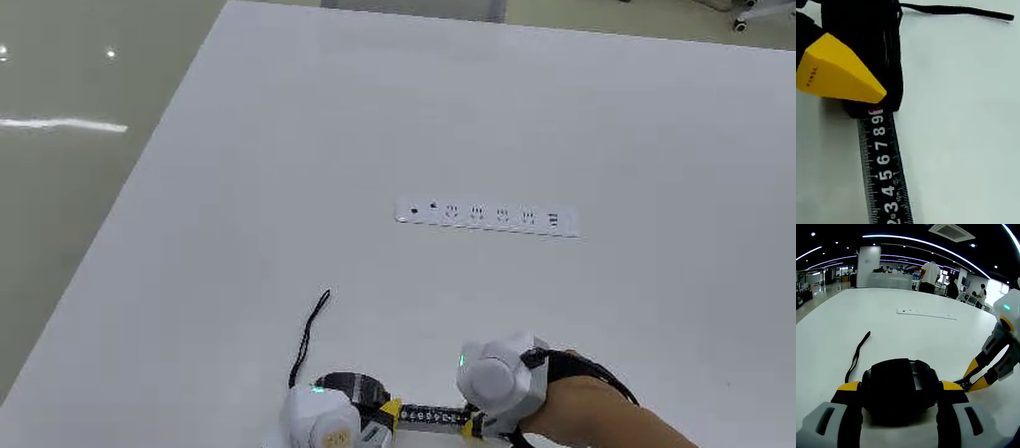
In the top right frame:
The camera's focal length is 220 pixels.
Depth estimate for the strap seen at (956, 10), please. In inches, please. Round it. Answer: Around 9 in.
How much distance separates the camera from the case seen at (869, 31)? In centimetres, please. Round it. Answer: The depth is 11 cm.
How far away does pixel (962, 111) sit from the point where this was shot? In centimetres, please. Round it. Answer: Looks like 16 cm.
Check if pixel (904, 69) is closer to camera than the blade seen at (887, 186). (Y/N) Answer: N
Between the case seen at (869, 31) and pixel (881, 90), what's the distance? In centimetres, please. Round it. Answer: ~3 cm
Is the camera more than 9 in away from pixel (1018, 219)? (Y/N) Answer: N
